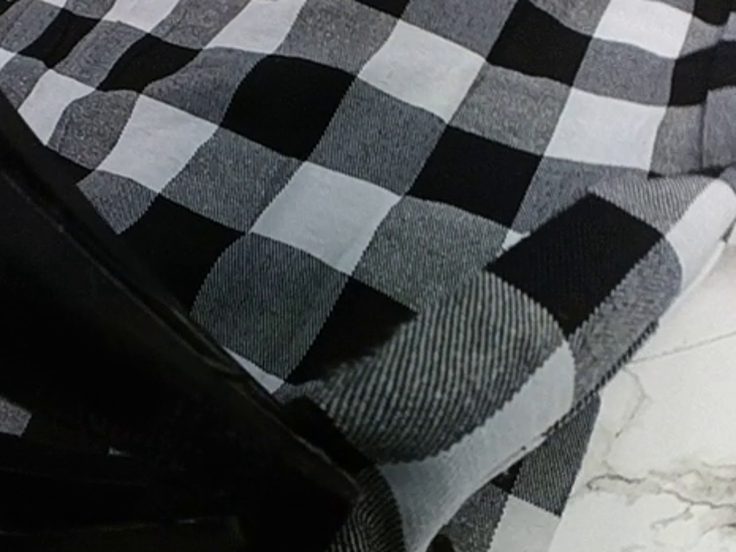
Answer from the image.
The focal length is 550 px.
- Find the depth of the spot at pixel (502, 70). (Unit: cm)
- 21.2cm
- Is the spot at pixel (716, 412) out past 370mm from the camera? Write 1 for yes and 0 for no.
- 0
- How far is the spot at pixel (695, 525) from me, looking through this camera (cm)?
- 14.2cm
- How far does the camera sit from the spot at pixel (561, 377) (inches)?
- 3.3in
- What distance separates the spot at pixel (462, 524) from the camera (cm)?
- 14.4cm
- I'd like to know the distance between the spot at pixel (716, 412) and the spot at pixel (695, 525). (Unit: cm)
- 3.9cm
